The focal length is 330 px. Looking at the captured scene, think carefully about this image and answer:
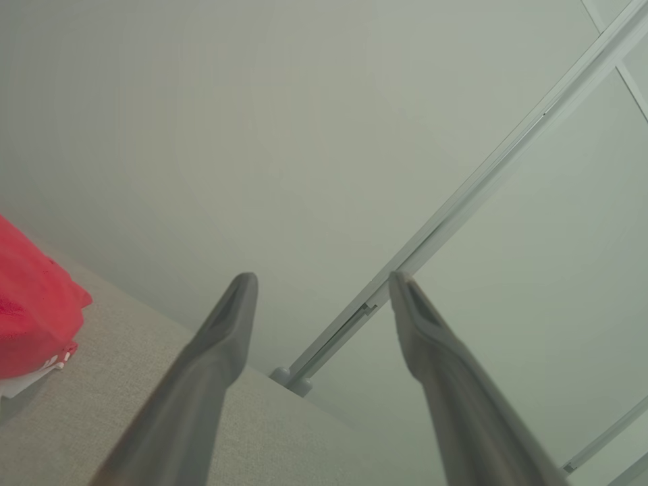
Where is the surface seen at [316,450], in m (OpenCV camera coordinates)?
(-0.009, 0.268, 0.437)

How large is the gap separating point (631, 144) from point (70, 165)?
1153 mm

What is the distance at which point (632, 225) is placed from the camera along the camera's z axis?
0.797 metres

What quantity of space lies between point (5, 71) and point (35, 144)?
0.390 feet

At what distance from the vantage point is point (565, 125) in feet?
2.256

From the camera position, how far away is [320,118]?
61.7 centimetres

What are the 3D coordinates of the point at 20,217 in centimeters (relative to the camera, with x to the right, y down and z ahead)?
(-54.9, -4.6, 59.3)

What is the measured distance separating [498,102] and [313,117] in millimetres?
372

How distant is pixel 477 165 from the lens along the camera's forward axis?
697 millimetres

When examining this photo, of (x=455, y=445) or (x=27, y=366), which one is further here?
(x=27, y=366)

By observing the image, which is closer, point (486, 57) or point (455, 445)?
point (455, 445)

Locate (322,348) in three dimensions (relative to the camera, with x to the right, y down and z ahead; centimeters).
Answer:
(-0.3, 25.5, 81.9)

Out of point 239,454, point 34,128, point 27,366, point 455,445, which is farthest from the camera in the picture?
point 34,128

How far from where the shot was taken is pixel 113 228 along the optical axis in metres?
0.630

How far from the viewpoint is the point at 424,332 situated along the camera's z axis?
0.079 m

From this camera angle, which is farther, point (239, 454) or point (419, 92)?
point (419, 92)

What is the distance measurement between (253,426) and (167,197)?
43.5 centimetres

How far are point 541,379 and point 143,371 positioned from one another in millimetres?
1027

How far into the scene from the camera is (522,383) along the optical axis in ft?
3.058

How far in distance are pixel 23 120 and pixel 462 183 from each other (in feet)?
2.690

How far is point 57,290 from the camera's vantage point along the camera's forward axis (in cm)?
25.1

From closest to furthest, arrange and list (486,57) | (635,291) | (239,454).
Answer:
(239,454) < (486,57) < (635,291)

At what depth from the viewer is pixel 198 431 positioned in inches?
2.54
